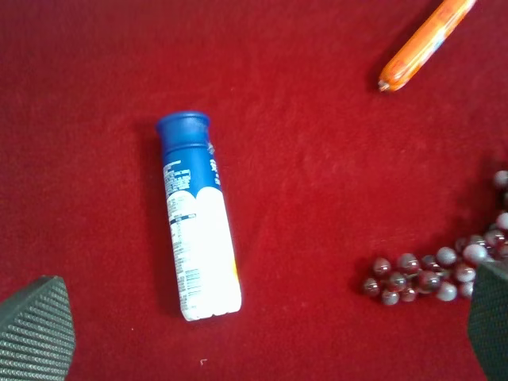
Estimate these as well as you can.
What would a ruler say the bottle at (209, 286) is, lengthwise, in mm?
171 mm

Ignore everything else; how wide is the bottle at (209, 286), in mm?
47 mm

distance from camera to the bottle at (209, 286), in mm?
384 mm

